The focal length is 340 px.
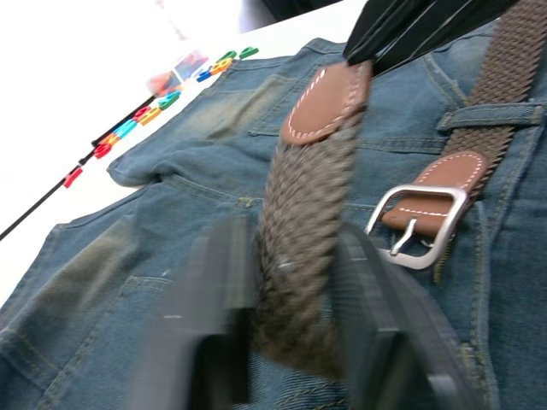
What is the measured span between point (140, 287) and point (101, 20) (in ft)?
1.923

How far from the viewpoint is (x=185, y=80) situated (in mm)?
639

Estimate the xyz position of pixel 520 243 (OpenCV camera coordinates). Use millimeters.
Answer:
(109, 17, 144)

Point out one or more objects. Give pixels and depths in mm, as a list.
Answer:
- braided belt (299, 222): 80 mm

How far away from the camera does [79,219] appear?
1.359 ft

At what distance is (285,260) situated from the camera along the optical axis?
7.7cm

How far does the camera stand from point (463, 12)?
0.278 feet

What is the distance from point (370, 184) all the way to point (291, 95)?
0.203m

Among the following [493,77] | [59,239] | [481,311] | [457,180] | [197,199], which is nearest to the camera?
[481,311]

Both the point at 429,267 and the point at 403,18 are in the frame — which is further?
the point at 429,267

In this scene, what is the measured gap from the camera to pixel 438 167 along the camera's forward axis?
0.605 ft

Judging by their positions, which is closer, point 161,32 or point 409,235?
point 409,235

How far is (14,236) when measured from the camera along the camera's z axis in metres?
0.517

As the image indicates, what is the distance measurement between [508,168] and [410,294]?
0.143 meters

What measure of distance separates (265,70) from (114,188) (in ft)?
0.875

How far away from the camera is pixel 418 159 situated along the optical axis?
208 mm

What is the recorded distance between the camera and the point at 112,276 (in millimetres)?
281

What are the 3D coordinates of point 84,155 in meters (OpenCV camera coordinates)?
(-0.345, -0.090, 0.612)
